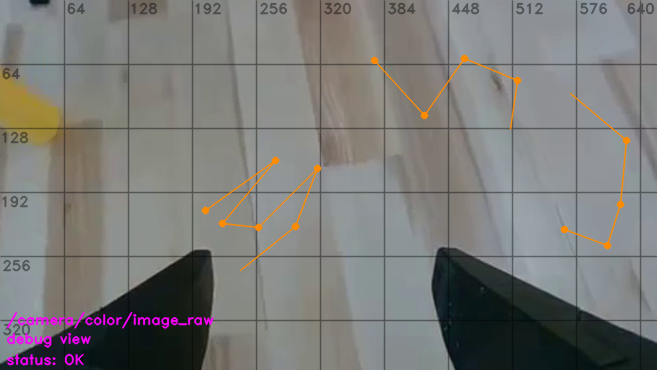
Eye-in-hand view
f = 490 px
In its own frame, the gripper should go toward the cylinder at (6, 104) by 6.8 inches left and 0.1 inches up.
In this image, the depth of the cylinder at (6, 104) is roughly 11.4 inches.
